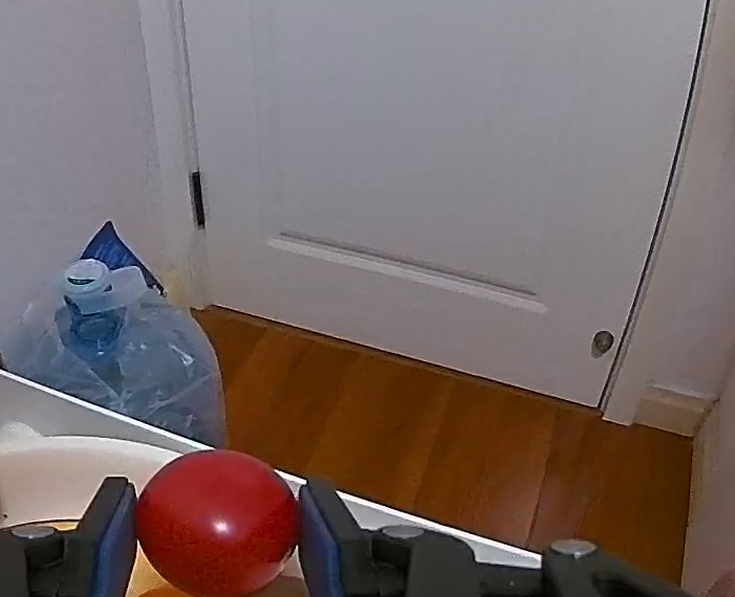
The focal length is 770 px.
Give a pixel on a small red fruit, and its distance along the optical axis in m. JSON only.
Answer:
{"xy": [217, 526], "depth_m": 0.125}

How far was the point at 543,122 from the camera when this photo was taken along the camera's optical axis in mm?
1084

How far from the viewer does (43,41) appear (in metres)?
0.944

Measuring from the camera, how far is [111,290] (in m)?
0.842

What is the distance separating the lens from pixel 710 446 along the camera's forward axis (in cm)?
121.7

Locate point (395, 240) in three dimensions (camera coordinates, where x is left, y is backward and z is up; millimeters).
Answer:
(-48, -1301, 96)

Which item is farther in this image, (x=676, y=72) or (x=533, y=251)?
(x=533, y=251)

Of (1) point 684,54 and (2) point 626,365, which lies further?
(2) point 626,365

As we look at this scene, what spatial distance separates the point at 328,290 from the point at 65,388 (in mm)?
652

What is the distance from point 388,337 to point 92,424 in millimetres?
1176

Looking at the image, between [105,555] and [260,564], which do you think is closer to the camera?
[105,555]

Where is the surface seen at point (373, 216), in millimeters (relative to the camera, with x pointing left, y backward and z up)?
(-12, -1282, 134)

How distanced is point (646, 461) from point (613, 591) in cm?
132.6

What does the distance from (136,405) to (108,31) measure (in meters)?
0.599

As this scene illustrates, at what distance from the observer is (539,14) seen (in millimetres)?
989

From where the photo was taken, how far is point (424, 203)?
123.5 centimetres

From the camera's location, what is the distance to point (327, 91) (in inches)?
45.75

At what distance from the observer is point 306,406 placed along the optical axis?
137.1 centimetres
